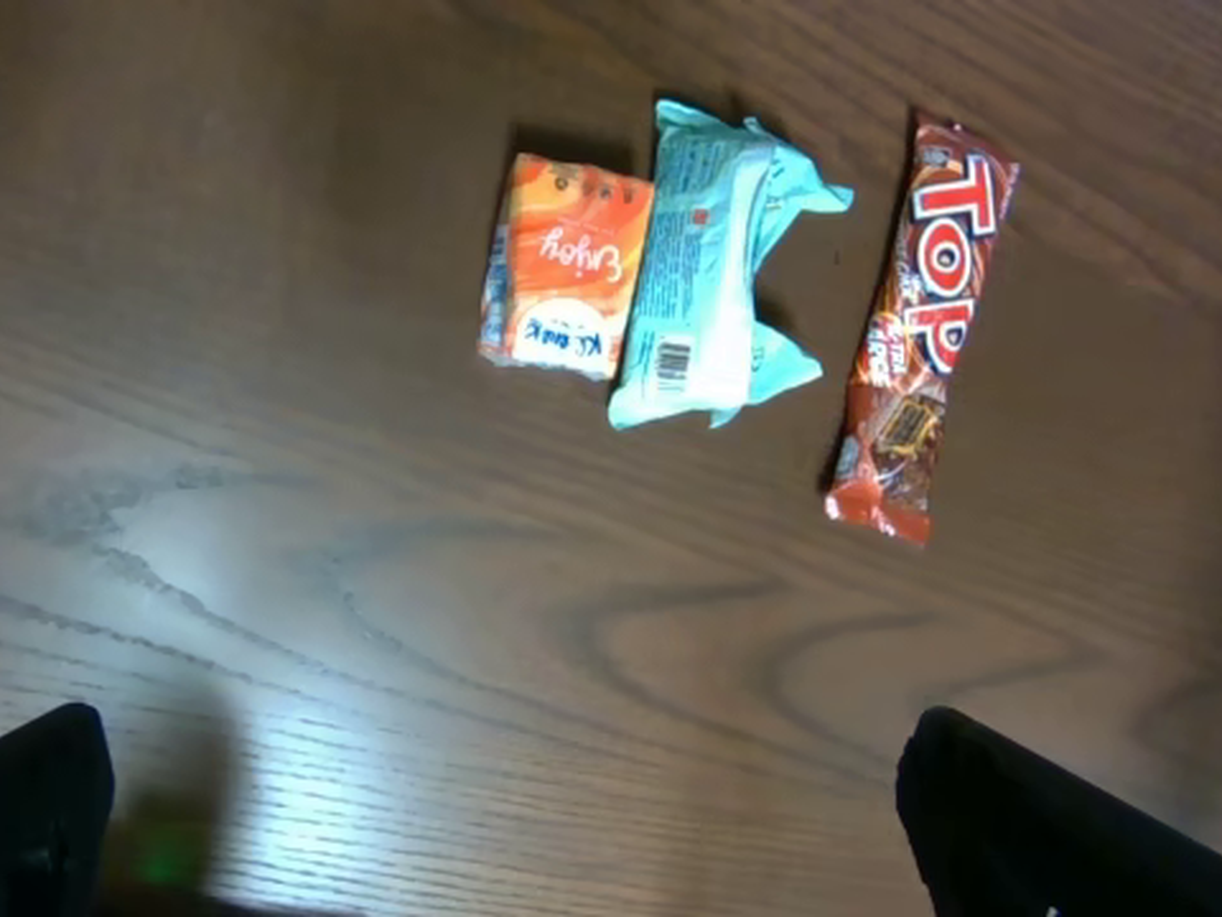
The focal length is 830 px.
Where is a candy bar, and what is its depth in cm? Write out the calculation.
Location: (915, 324)
Edges: (873, 529), (968, 133)
Apparent span = √((968 - 873)² + (529 - 133)²) = 407 px
Physical span ≈ 17.6 cm
Depth = focal length × physical span / apparent span = 830 × 17.6 / 407 = 35.9 cm
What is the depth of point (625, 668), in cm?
36.8
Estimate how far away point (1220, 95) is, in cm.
38.8
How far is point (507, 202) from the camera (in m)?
0.302
